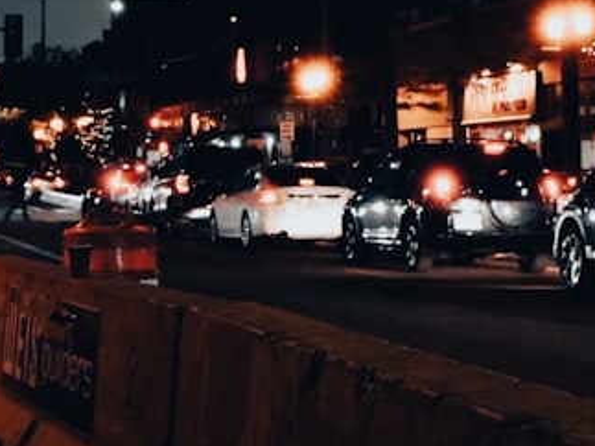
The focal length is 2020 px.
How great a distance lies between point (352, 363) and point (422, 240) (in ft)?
64.9

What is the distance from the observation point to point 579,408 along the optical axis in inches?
184

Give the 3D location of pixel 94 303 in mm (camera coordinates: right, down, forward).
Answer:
(-868, 342, 8756)

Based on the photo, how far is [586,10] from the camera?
36.3 metres

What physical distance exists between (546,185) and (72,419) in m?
18.0

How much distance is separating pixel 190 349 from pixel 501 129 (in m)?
43.2

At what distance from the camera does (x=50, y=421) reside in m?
9.37

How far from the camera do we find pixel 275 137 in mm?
69842

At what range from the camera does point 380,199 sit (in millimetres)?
26836

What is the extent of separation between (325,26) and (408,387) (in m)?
45.9

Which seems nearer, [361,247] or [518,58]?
[361,247]

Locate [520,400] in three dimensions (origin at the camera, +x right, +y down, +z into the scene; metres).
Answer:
(0.53, 0.42, 4.84)

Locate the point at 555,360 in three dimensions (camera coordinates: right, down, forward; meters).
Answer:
(1.80, 0.96, 14.10)

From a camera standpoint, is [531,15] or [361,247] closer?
[361,247]

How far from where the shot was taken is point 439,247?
82.6 feet

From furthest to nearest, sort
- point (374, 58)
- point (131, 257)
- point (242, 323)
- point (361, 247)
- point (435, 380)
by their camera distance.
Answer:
point (374, 58)
point (361, 247)
point (131, 257)
point (242, 323)
point (435, 380)

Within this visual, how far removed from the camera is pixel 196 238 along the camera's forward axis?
37978mm

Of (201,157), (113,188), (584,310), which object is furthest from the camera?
(113,188)

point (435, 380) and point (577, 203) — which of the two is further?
point (577, 203)

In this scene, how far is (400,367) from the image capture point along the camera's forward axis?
18.2ft

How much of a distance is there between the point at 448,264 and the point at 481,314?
9.03 meters

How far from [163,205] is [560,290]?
16754mm

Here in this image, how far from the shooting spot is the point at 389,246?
26.7 meters
